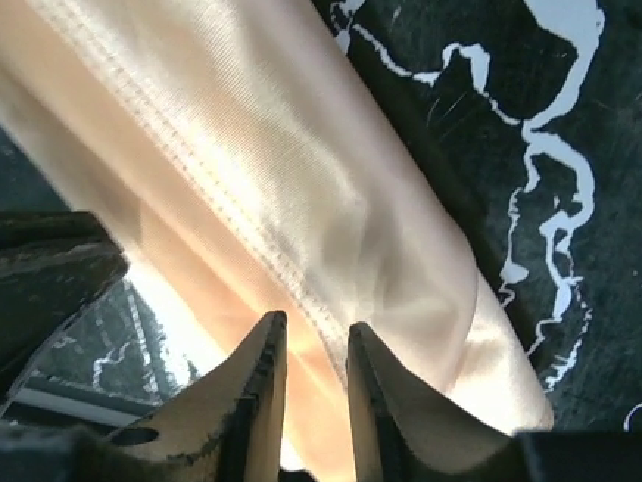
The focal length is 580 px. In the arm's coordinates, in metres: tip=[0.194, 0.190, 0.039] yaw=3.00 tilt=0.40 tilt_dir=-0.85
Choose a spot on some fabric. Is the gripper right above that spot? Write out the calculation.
Fabric: at (140, 39)
Where the gripper would land: (322, 311)
Gap right in the image ~ -0.044 m
Gap up in the image ~ 0.067 m
Image right, in the arm's axes = (cos(yaw), sin(yaw)) = (cos(3.00), sin(3.00)) = (-0.990, 0.141)
Image up, in the arm's axes = (-sin(yaw), cos(yaw)) = (-0.141, -0.990)
Move = gap right * image right + gap up * image up = -0.044 * (-0.990, 0.141) + 0.067 * (-0.141, -0.990) = (0.034, -0.073) m
Target = tip + move = (0.194, 0.190) + (0.034, -0.073) = (0.228, 0.117) m
Distance to move = sqrt(0.034**2 + (-0.073)**2) = 0.081 m
Lined up (within 0.02 m)? 0.081 >= 0.02, so no
